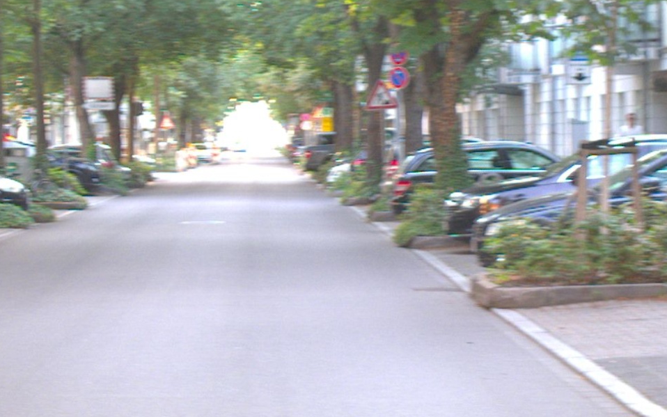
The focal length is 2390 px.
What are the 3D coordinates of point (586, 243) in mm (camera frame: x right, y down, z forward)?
(2335, 317, 22152)

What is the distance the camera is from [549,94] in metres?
78.8

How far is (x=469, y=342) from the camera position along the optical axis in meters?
18.7

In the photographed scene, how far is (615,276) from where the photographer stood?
77.1 ft

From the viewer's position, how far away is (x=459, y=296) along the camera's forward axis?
78.5ft

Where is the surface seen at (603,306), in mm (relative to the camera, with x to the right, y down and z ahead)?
(2444, 878, 21683)

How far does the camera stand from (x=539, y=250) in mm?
22471

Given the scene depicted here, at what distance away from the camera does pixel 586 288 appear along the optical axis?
21.8m

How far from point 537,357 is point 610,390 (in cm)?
227

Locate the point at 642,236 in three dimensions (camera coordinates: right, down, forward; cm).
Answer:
(285, 26, 2211)

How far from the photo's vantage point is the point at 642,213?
2397 cm

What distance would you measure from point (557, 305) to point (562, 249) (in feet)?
2.49

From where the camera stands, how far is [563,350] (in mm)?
18146

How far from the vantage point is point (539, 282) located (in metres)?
22.5

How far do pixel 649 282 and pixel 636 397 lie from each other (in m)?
7.70
